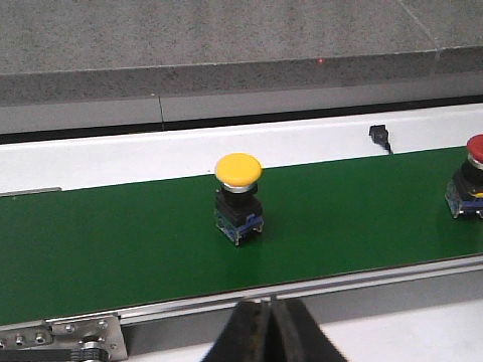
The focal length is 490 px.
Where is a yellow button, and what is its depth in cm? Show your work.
Location: (239, 170)
Edges: (215, 169), (262, 169)
Span in the image = 262 − 215 = 47 px
Actual span ≈ 3.6 cm
Depth = focal length × actual span ÷ span in the image = 490 × 3.6 ÷ 47 = 37.5 cm
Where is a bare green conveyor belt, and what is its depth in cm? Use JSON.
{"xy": [47, 255], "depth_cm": 41.8}
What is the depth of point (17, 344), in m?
0.371
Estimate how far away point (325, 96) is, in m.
0.677
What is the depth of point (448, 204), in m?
0.472
